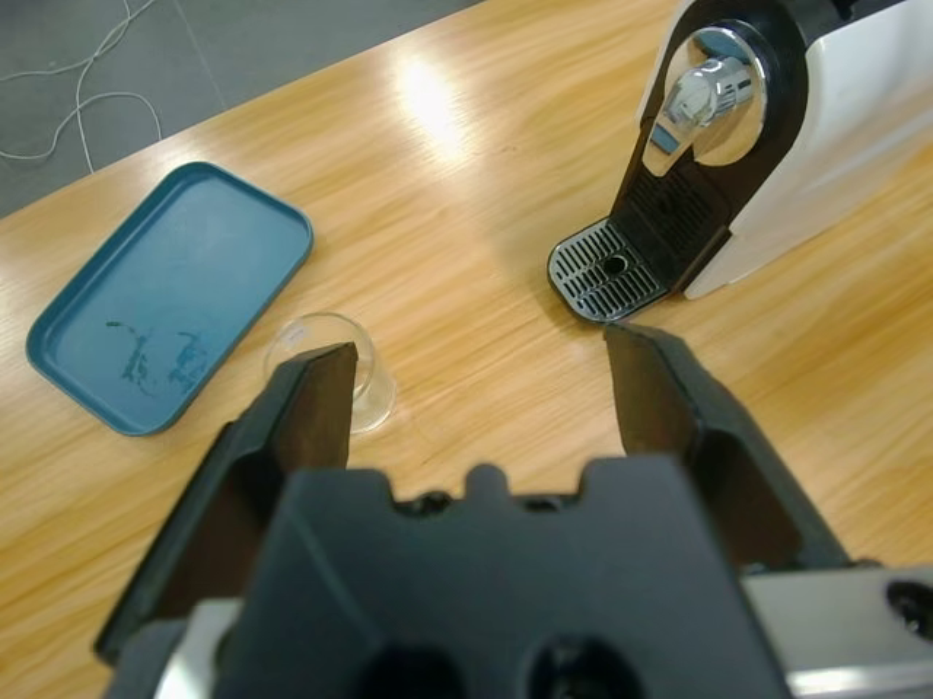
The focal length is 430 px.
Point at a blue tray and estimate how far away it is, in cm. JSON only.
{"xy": [150, 316], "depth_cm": 38.1}
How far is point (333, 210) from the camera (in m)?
0.41
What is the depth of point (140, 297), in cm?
38.7
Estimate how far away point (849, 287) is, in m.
0.37
